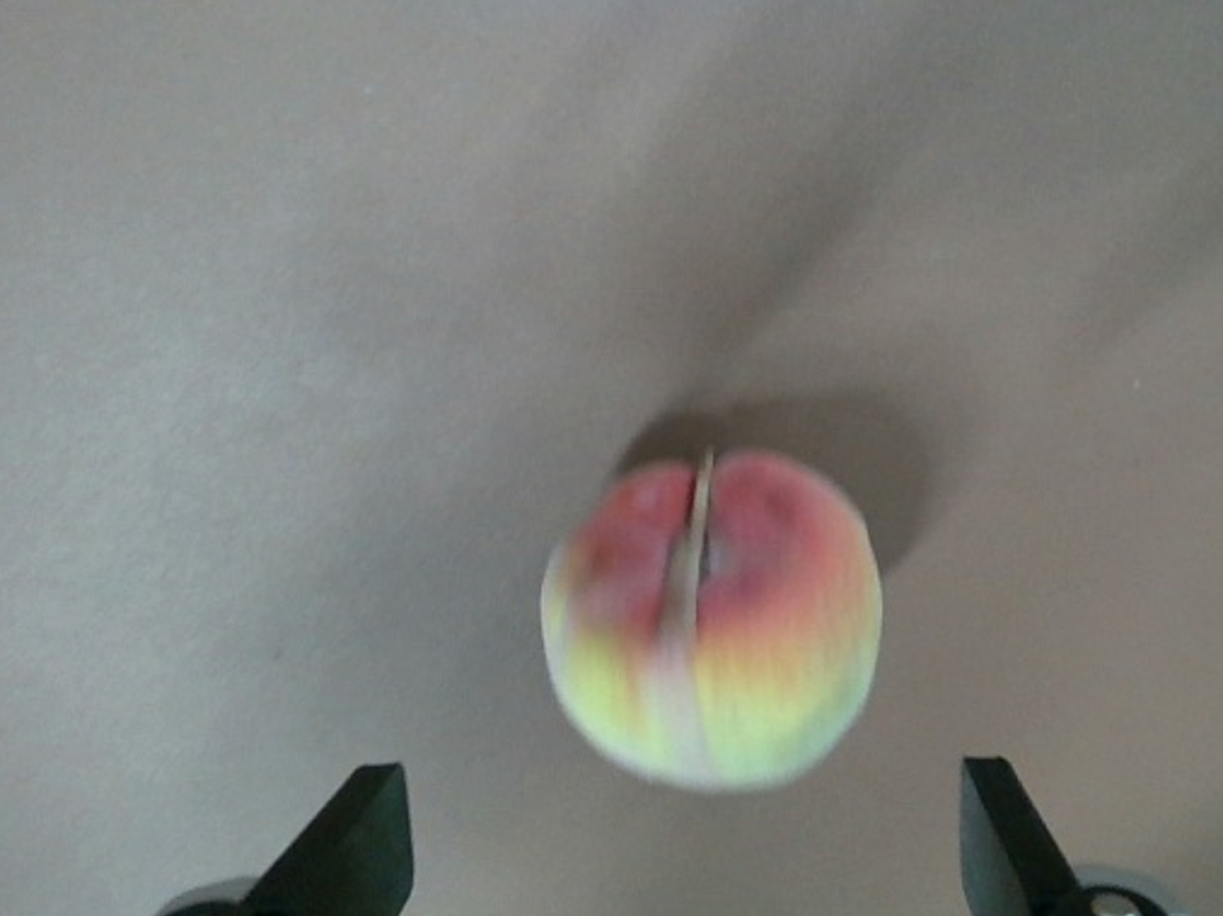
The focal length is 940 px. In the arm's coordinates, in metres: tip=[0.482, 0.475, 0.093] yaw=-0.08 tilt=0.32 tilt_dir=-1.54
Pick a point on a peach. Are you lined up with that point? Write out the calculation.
Peach: pixel (711, 603)
Spot straight below the gripper: (686, 701)
Error right in the image ≈ 0.005 m
Error up in the image ≈ 0.017 m
Image right, in the arm's axes = (cos(yaw), sin(yaw)) = (cos(-0.08), sin(-0.08)) = (0.997, -0.080)
Image up, in the arm's axes = (-sin(yaw), cos(yaw)) = (0.080, 0.997)
Move = error right × image right + error up × image up = 0.005 × (0.997, -0.080) + 0.017 × (0.080, 0.997) = (0.006, 0.017) m
New position = tip + move = (0.482, 0.475) + (0.006, 0.017) = (0.488, 0.492) m
Distance to move = √(0.006² + 0.017²) = 0.018 m
Lined up (within 0.02 m)? 0.018 < 0.02, so yes
